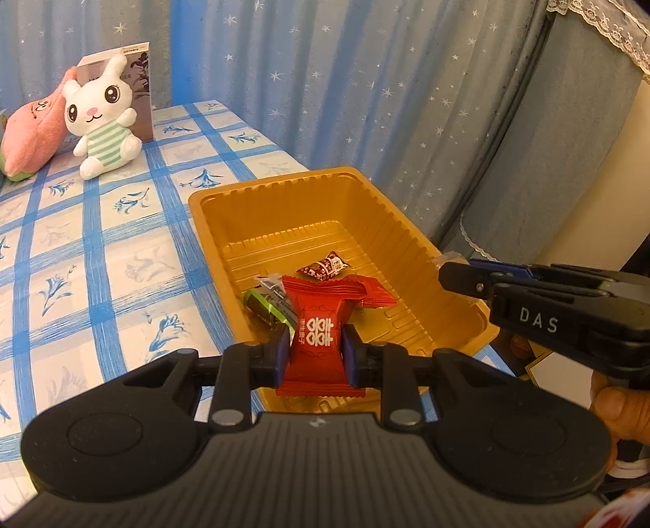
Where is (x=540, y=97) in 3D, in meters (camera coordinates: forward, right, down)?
(0.677, 0.718, -0.514)

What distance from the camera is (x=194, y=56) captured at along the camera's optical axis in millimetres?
581

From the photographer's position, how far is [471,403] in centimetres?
6.0

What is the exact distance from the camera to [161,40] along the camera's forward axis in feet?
1.611

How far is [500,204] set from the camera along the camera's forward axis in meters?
0.949

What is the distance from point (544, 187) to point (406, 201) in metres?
0.584

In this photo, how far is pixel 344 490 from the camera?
41mm

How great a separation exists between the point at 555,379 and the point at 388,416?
4.266 ft

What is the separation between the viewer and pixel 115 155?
0.379m

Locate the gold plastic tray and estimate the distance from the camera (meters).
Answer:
[228,195], 0.313 meters

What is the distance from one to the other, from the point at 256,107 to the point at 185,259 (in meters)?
0.568

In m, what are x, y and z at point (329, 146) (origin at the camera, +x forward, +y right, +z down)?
(0.910, 0.039, -0.348)

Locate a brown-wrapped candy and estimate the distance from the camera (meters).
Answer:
(325, 266), 0.320 meters

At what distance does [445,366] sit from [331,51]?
2.527 feet

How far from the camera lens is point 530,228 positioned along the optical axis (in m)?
0.905

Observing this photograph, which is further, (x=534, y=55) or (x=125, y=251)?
(x=534, y=55)

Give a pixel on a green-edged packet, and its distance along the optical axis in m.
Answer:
[266, 307], 0.248 m

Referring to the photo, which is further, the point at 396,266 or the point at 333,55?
the point at 333,55

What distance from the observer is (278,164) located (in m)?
0.477

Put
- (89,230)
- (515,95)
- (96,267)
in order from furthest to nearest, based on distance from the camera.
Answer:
(515,95) > (89,230) > (96,267)
